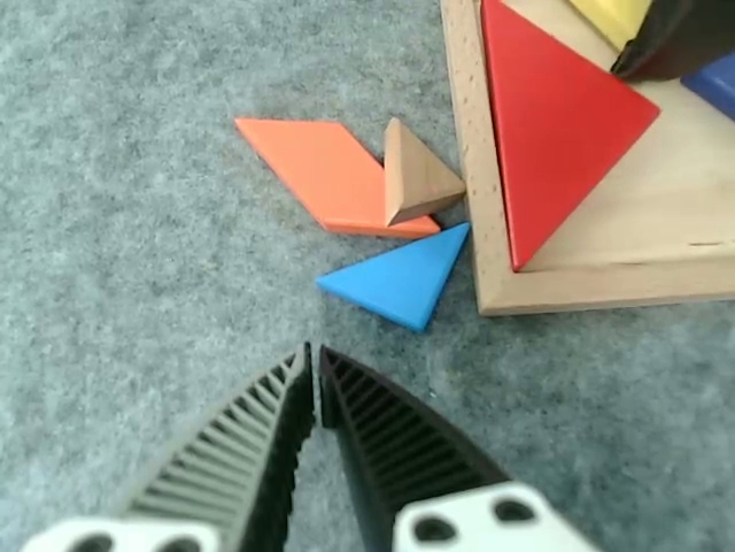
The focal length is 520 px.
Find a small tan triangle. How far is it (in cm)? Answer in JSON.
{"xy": [422, 186], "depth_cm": 14.9}
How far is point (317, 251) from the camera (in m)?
0.16
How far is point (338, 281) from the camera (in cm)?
15.1
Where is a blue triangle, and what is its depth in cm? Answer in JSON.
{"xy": [396, 284], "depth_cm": 14.8}
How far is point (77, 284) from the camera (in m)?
0.17
